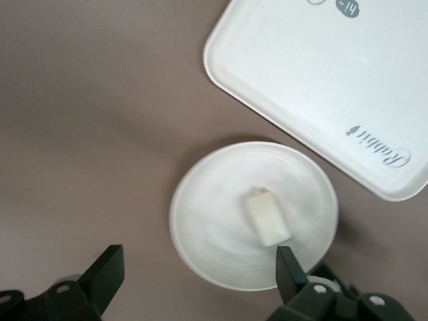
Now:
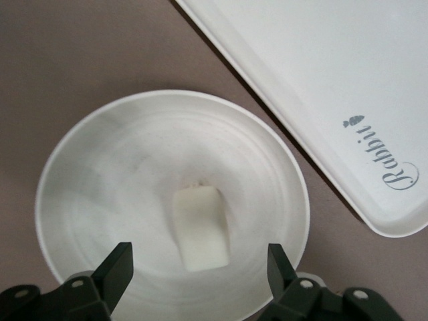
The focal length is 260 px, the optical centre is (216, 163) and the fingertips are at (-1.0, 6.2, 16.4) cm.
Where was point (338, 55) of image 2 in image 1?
[332, 93]
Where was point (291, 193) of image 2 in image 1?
[321, 186]
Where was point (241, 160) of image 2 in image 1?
[284, 171]
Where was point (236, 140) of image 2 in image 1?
[278, 160]
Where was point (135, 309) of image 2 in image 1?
[234, 277]
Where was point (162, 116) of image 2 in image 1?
[230, 157]
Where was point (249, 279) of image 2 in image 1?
[306, 245]
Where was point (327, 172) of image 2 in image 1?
[342, 168]
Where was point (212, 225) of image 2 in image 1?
[275, 215]
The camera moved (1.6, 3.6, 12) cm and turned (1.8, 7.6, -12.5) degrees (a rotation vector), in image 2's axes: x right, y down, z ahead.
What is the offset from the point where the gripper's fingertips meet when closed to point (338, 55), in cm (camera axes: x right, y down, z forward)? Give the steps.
Match in image 1: (332, 93)
Lens distortion: small
Corrected for the turn = (332, 93) rotated by (-1.8, -7.6, 12.5) degrees = (303, 126)
Shift in y = 126 − 55 = 71 px
Pixels from centre = 126 − 163 = -37 px
Depth = (focal length × move down − pixels from centre × move ahead) ÷ shift = (260 × 3.6 − (-37) × 12) ÷ 71 = (936 − (-444)) ÷ 71 = 1380 ÷ 71 = 19.4 cm
Right of the camera = (x − centre x) × depth ÷ focal length = (338 − 216) × 19.4 ÷ 260 = 9.1 cm
Down from the camera = (y − centre y) × depth ÷ focal length = (55 − 163) × 19.4 ÷ 260 = -8.1 cm
Offset = (right, down, depth) − fingertips = (9.1, -8.1, 19.4) − (-1.0, 6.2, 16.4) = (10.1, -14.3, 3.0) cm
Between the fingers? no
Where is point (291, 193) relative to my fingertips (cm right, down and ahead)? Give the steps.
Match in image 1: (321, 186)
Lens distortion: small
Corrected for the turn = (321, 186) rotated by (-1.8, -7.6, 12.5) degrees = (275, 211)
Shift in y = 211 − 193 = 18 px
Pixels from centre = 211 − 163 = 48 px
Depth = (focal length × move down − pixels from centre × move ahead) ÷ shift = (260 × 3.6 − 48 × 12) ÷ 18 = (936 − 576) ÷ 18 = 360 ÷ 18 = 20.0 cm
Right of the camera = (x − centre x) × depth ÷ focal length = (291 − 216) × 20.0 ÷ 260 = 5.8 cm
Down from the camera = (y − centre y) × depth ÷ focal length = (193 − 163) × 20.0 ÷ 260 = 2.3 cm
Offset = (right, down, depth) − fingertips = (5.8, 2.3, 20.0) − (-1.0, 6.2, 16.4) = (6.8, -3.9, 3.6) cm
Between the fingers? no
